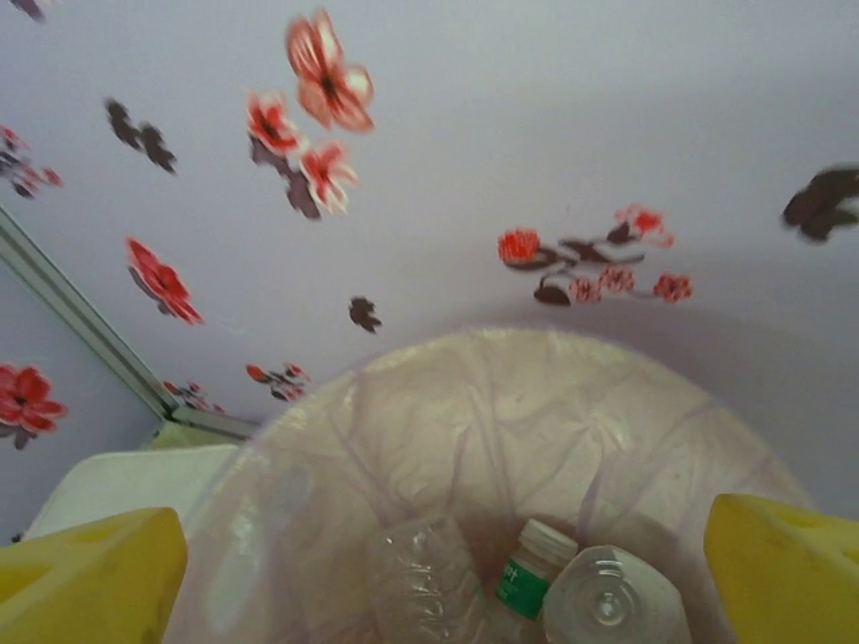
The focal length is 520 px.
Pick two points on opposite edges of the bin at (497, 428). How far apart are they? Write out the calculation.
Physical span ≈ 24.9 cm
Edges: (213, 487), (798, 484)
Apparent span = √((798 - 213)² + (487 - 484)²) = 585 px
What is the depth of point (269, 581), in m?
0.264
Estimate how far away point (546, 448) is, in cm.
33.1
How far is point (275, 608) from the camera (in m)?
0.267
